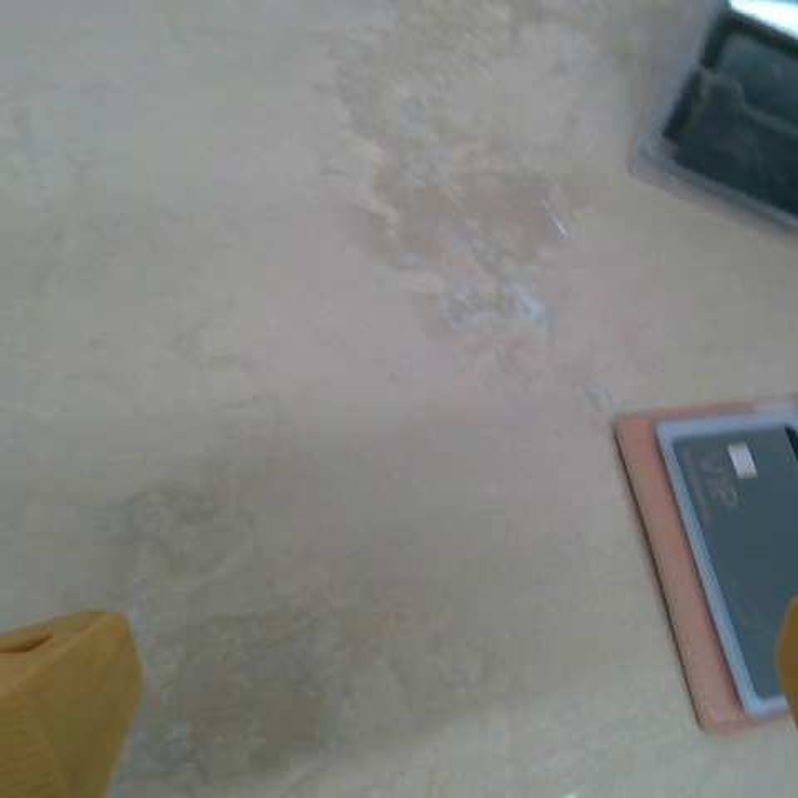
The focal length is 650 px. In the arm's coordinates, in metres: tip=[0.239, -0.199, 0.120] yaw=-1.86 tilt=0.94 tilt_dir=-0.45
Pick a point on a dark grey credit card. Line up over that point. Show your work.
Dark grey credit card: pixel (775, 549)
Where the gripper would land: (367, 676)
Error right in the image ≈ 0.135 m
Error up in the image ≈ 0.042 m
Image right, in the arm's axes = (cos(yaw), sin(yaw)) = (cos(-1.86), sin(-1.86)) = (-0.285, -0.958)
Image up, in the arm's axes = (-sin(yaw), cos(yaw)) = (0.958, -0.285)
Move = error right · image right + error up · image up = 0.135 · (-0.285, -0.958) + 0.042 · (0.958, -0.285) = (0.002, -0.141) m
Goal = tip + move = (0.239, -0.199) + (0.002, -0.141) = (0.241, -0.340) m
Distance to move = √(0.002² + (-0.141)²) = 0.141 m
Lined up before moving (within 0.02 m)? 0.141 ≥ 0.02, so no
